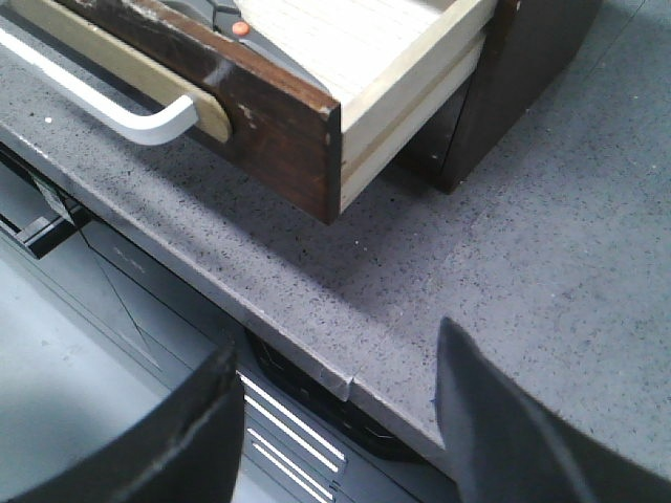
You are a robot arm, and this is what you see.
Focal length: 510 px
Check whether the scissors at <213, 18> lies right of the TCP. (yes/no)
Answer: no
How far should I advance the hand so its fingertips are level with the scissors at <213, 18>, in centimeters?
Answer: 25.2 cm
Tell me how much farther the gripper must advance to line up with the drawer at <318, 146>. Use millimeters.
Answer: 110 mm
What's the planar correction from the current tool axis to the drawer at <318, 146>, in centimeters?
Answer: left 1.0 cm / up 3.3 cm
